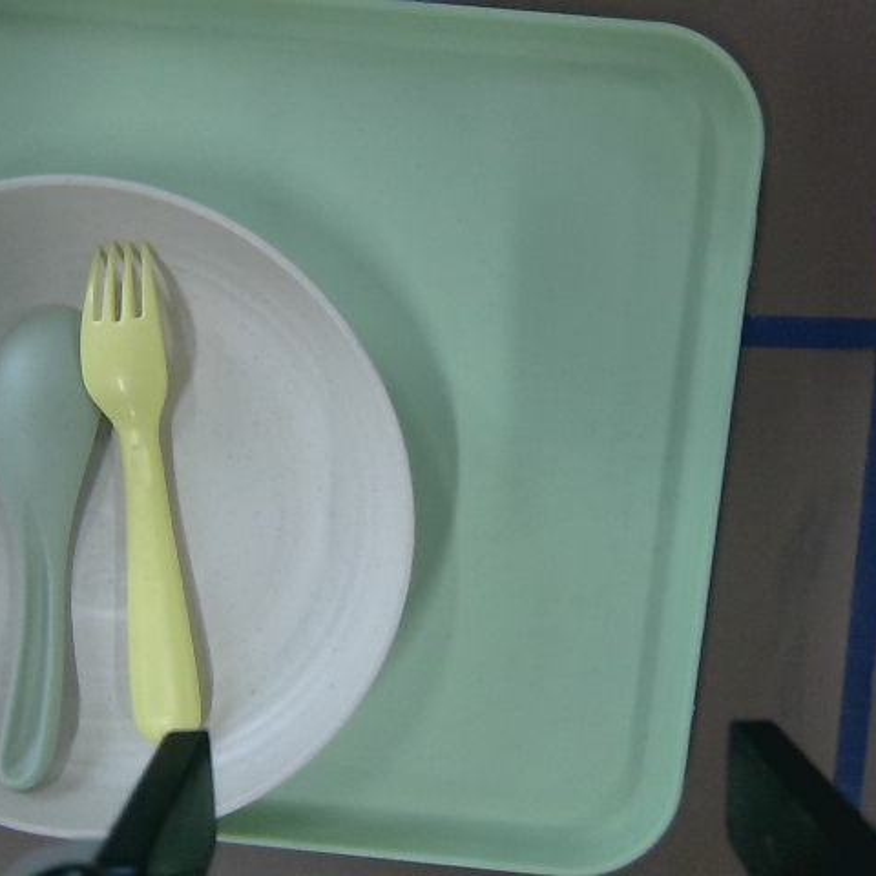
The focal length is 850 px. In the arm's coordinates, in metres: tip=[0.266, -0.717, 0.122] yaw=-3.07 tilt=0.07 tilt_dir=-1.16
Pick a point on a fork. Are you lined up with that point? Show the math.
Fork: at (125, 354)
Where the gripper would land: (450, 602)
Gap right in the image ~ -0.096 m
Gap up in the image ~ 0.082 m
Image right, in the arm's axes = (cos(yaw), sin(yaw)) = (cos(-3.07), sin(-3.07)) = (-0.997, -0.072)
Image up, in the arm's axes = (-sin(yaw), cos(yaw)) = (0.072, -0.997)
Move = gap right * image right + gap up * image up = -0.096 * (-0.997, -0.072) + 0.082 * (0.072, -0.997) = (0.102, -0.075) m
Goal = tip + move = (0.266, -0.717) + (0.102, -0.075) = (0.368, -0.792) m
Distance to move = sqrt(0.102**2 + (-0.075)**2) = 0.127 m
Lined up (within 0.02 m)? 0.127 >= 0.02, so no
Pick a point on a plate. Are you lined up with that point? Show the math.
Plate: at (291, 469)
Where the gripper would land: (450, 602)
Gap right in the image ~ -0.050 m
Gap up in the image ~ 0.045 m
Image right, in the arm's axes = (cos(yaw), sin(yaw)) = (cos(-3.07), sin(-3.07)) = (-0.997, -0.072)
Image up, in the arm's axes = (-sin(yaw), cos(yaw)) = (0.072, -0.997)
Move = gap right * image right + gap up * image up = -0.050 * (-0.997, -0.072) + 0.045 * (0.072, -0.997) = (0.053, -0.041) m
Goal = tip + move = (0.266, -0.717) + (0.053, -0.041) = (0.319, -0.758) m
Distance to move = sqrt(0.053**2 + (-0.041)**2) = 0.067 m
Lined up (within 0.02 m)? 0.067 >= 0.02, so no
